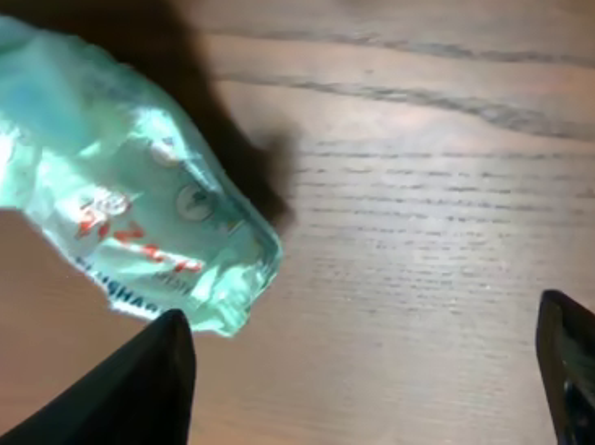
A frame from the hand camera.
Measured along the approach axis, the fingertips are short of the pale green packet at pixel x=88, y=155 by 4.6 cm.
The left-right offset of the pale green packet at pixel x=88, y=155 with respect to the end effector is 6.5 cm left.
